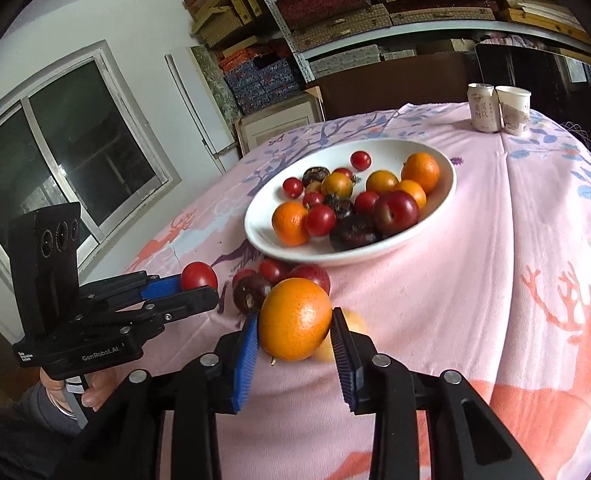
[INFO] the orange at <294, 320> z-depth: 0.100 m
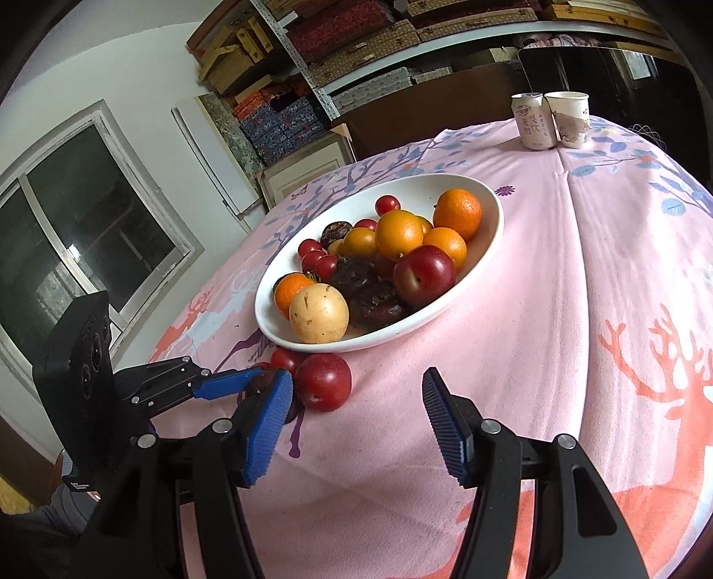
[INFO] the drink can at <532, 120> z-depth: 0.276 m
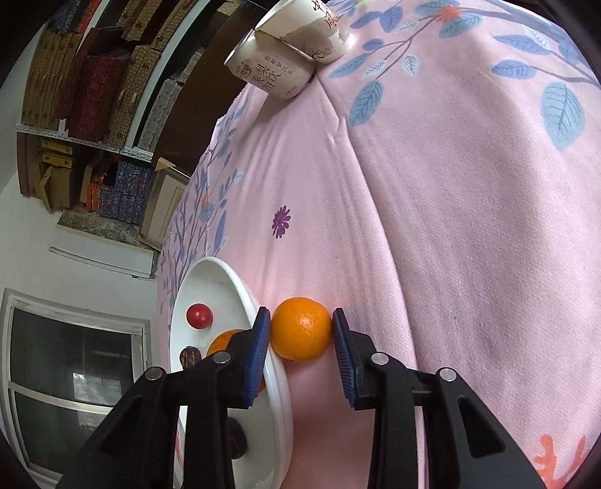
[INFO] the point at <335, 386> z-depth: 0.117 m
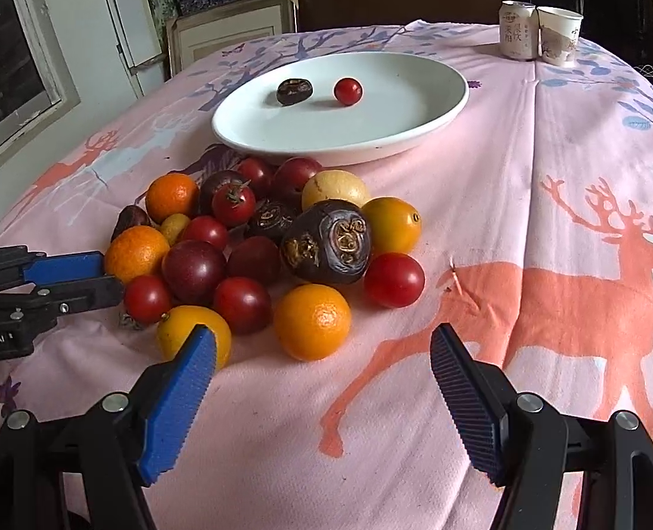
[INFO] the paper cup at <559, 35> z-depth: 0.369 m
